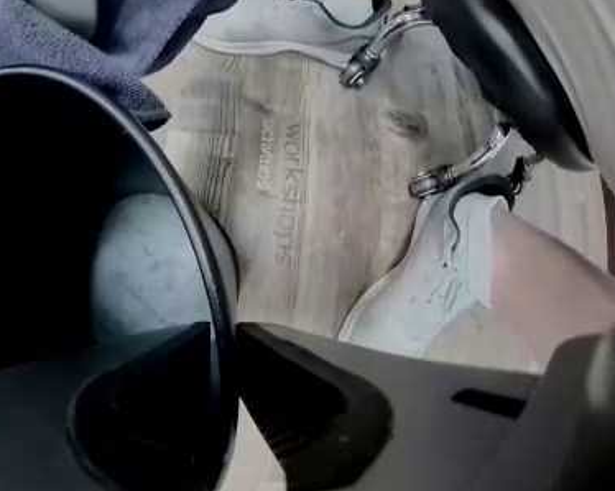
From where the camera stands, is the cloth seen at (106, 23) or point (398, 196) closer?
The cloth seen at (106, 23), it seems.
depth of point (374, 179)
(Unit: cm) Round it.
Maybe 35 centimetres.
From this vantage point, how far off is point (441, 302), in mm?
Maybe 265 millimetres.
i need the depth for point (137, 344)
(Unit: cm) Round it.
7 centimetres, roughly.
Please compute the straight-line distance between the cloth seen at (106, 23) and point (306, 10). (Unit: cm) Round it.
My estimate is 29 centimetres.
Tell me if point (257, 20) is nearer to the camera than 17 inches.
Yes.
